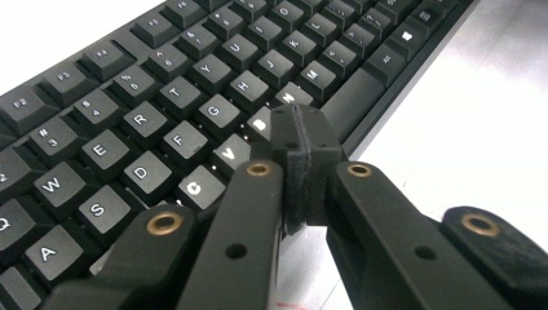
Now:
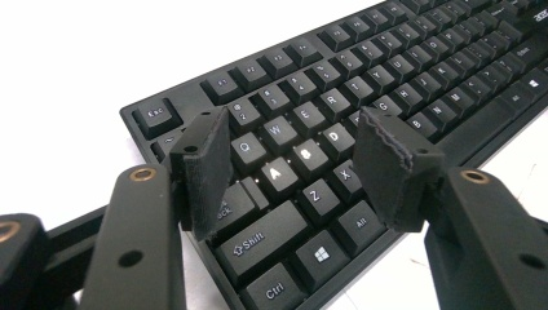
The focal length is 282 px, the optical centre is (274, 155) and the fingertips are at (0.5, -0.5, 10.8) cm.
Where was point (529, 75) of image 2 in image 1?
[401, 27]
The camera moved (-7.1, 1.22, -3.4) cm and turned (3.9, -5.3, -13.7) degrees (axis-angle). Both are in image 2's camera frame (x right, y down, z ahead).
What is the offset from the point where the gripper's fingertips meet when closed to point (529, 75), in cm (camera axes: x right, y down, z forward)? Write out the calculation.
Match in image 1: (401, 27)
Lens distortion: small
With the camera's turn undone = (401, 27) rotated by (-3.9, 5.3, 13.7) degrees = (456, 81)
Shift in x = 456 - 529 = -73 px
Pixels from centre = 456 - 274 = 182 px
Depth = (focal length * move right - pixels from centre * move ahead) / shift = (282 * (-7.1) - 182 * (-3.4)) / (-73) = (-2002.2 - (-618.8)) / (-73) = -1383.4 / (-73) = 19.0 cm
Right of the camera: about 17.4 cm
Down from the camera: about -5.4 cm
From the fingertips = (right, down, depth) - fingertips = (17.4, -5.4, 19.0) - (0.5, -0.5, 10.8) = (16.9, -4.9, 8.2) cm
Between the fingers? no
